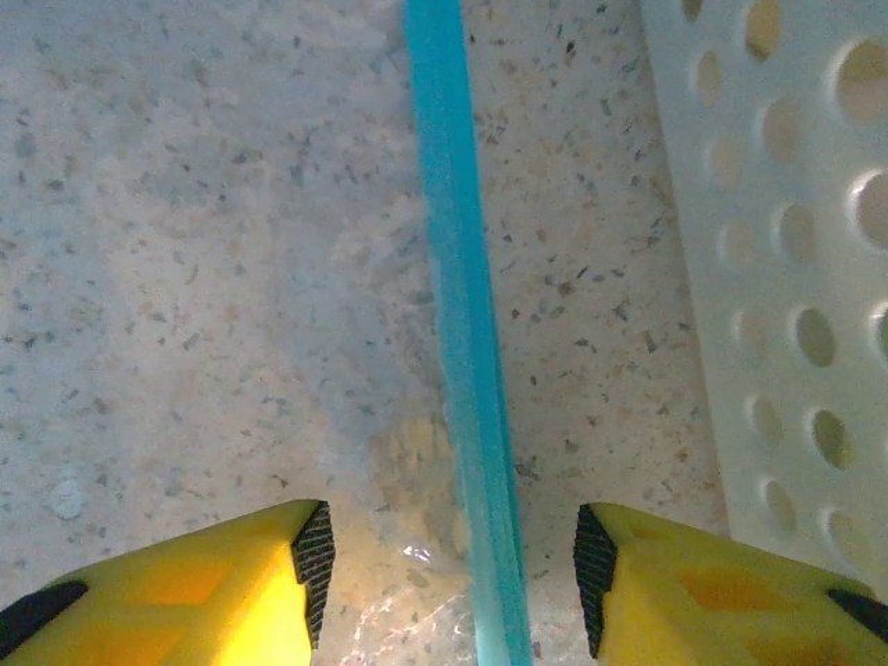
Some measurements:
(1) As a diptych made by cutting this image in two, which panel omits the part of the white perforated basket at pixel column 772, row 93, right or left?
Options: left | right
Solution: left
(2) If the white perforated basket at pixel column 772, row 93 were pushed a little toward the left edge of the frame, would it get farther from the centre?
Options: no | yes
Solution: no
